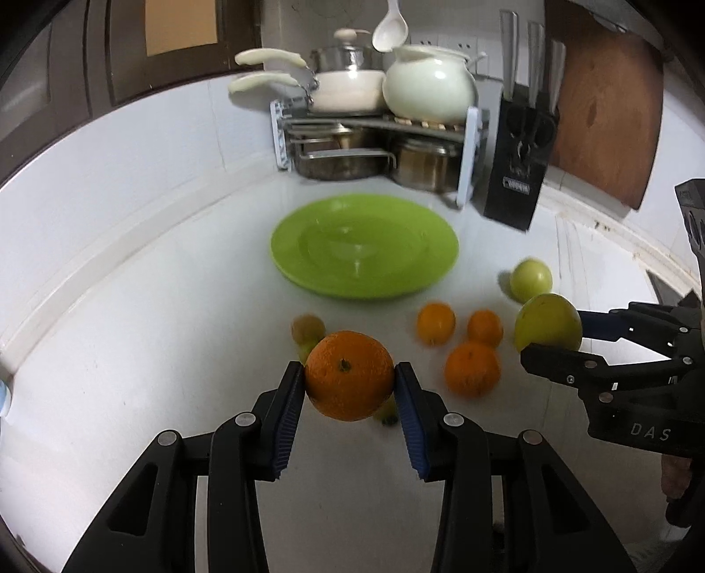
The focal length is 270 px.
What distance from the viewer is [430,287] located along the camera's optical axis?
272mm

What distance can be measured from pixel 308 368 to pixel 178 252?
0.344 metres

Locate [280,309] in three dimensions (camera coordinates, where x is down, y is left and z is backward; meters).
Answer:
(0.022, 0.069, -0.253)

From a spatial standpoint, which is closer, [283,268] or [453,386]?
[453,386]

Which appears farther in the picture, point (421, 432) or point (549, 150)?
point (549, 150)

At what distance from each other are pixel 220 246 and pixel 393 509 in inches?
14.13

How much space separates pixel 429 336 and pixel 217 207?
1.427 ft

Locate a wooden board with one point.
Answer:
(609, 105)

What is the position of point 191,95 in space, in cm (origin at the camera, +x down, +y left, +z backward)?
(-34.1, 28.0, -32.7)

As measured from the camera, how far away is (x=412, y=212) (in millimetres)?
364

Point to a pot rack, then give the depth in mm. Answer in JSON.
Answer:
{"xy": [373, 124], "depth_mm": 382}

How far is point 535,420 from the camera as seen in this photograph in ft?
0.519

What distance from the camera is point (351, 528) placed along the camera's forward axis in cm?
11.6

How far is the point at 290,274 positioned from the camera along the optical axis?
25.9 cm

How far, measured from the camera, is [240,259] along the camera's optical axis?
319mm

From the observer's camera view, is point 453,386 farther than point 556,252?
No

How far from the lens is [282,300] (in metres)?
0.263

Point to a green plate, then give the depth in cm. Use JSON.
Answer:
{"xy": [364, 247], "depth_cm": 31.9}

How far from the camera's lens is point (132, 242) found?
34.4cm

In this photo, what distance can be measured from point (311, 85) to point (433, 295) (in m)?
0.452

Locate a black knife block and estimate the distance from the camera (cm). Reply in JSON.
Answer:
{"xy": [523, 154], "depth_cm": 30.2}
